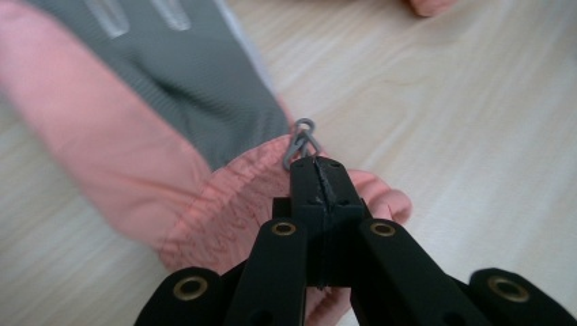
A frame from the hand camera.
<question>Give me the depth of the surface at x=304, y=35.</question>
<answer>0.180 m.</answer>
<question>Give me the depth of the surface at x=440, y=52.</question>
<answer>0.188 m.</answer>
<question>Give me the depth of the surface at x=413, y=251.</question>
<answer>0.063 m.</answer>
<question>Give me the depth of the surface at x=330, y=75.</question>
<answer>0.174 m.</answer>
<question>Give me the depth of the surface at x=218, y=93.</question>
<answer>0.158 m.</answer>
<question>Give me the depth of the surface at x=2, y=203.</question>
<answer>0.137 m.</answer>
